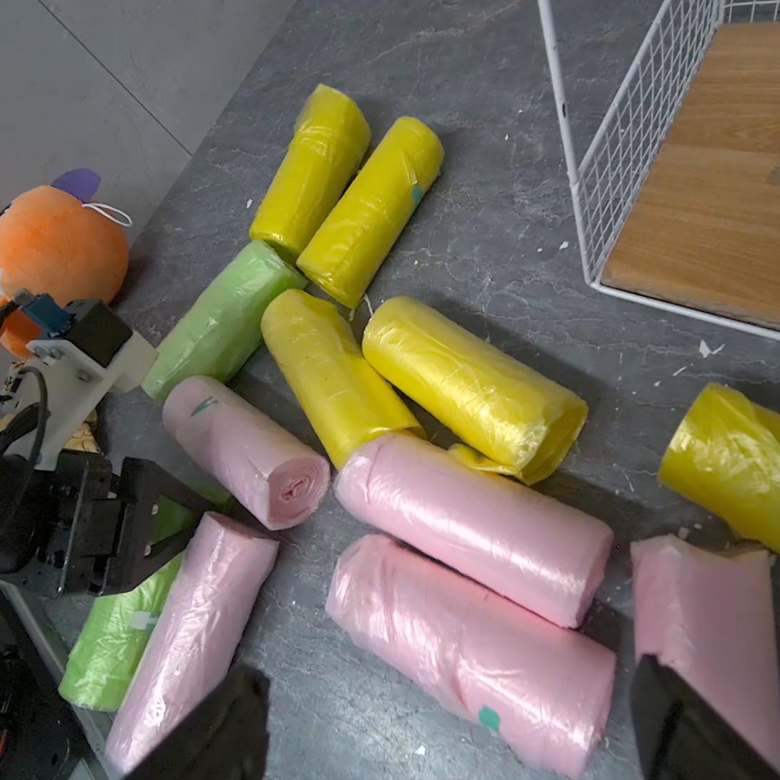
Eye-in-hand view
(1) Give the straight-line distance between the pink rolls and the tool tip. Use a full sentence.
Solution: The gap between the jaw tips and the pink rolls is about 12.4 centimetres.
